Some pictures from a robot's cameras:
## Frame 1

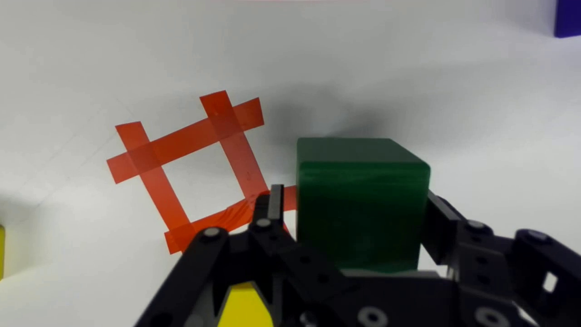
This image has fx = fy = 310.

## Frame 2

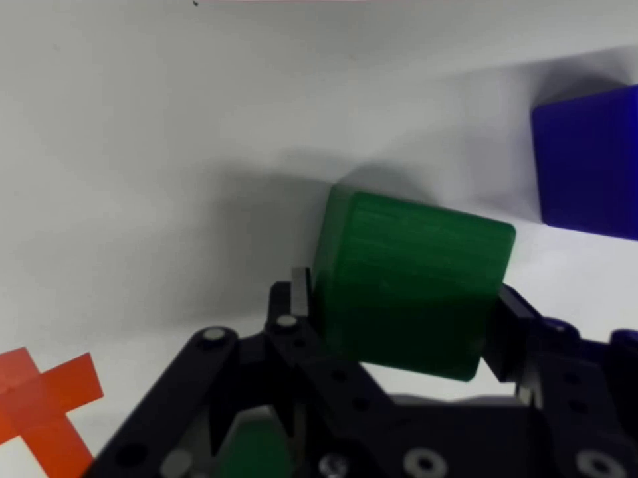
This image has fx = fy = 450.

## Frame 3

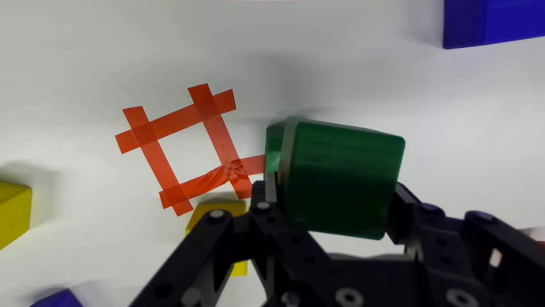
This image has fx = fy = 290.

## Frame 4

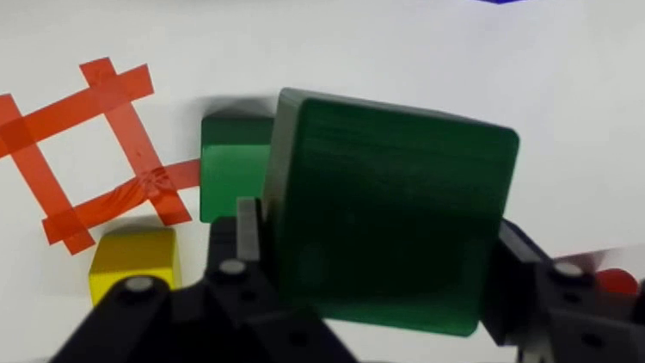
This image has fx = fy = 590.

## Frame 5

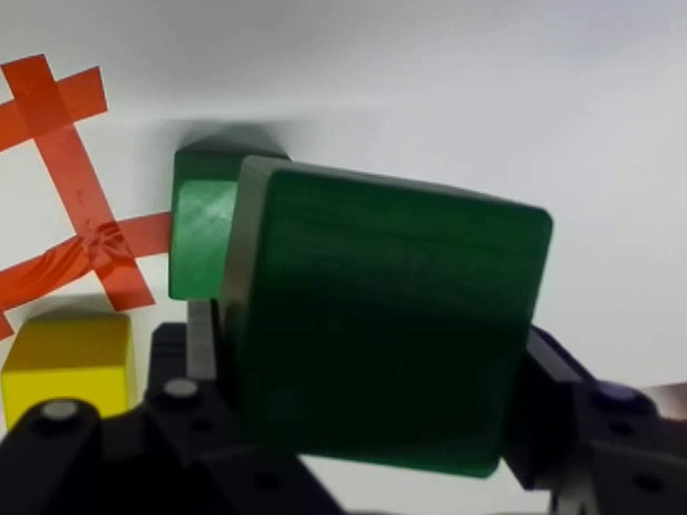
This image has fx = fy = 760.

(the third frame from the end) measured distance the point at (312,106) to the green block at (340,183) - 0.143m
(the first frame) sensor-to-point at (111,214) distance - 0.231m
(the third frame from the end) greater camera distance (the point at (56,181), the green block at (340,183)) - The point at (56,181)
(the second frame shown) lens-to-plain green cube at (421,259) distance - 0.138m
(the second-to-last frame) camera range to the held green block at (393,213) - 0.139m
